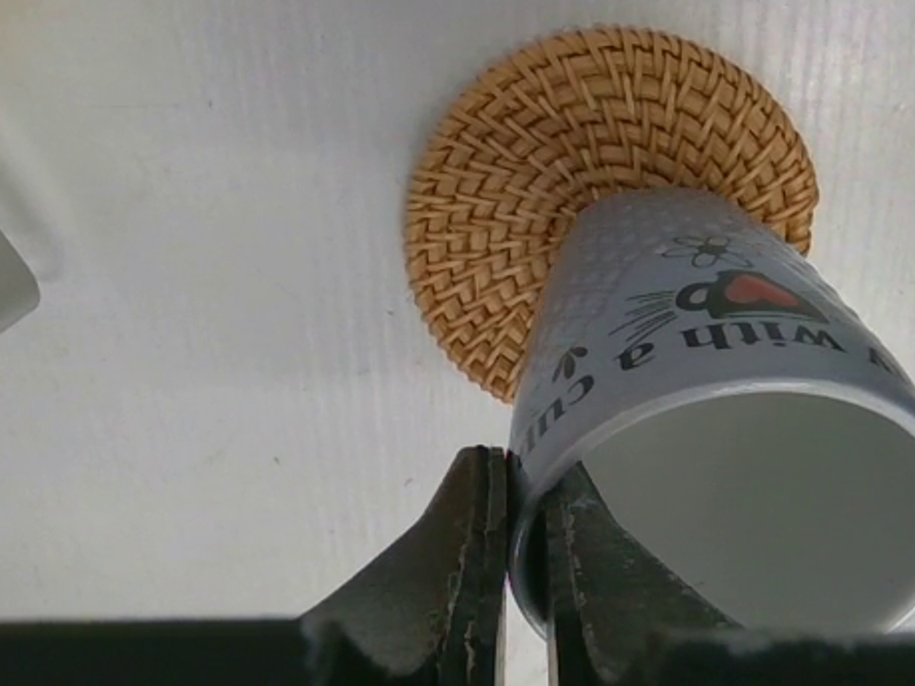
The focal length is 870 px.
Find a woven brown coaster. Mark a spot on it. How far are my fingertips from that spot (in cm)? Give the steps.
Where the fingertips would meet: pixel (531, 469), depth: about 14.9 cm
Woven brown coaster: pixel (581, 152), depth: about 19.9 cm
Forward = object depth - fingertip depth = 19.9 - 14.9 = 5.0 cm
Right of the fingertips: about 1.1 cm
Down from the fingertips: about -6.6 cm
Straight-line distance = sqrt(forward^2 + right^2 + down^2) = sqrt(5.0^2 + 1.1^2 + (-6.6)^2) = 8.4 cm
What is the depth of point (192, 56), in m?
0.20
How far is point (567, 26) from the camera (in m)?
0.19
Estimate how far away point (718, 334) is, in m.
0.12
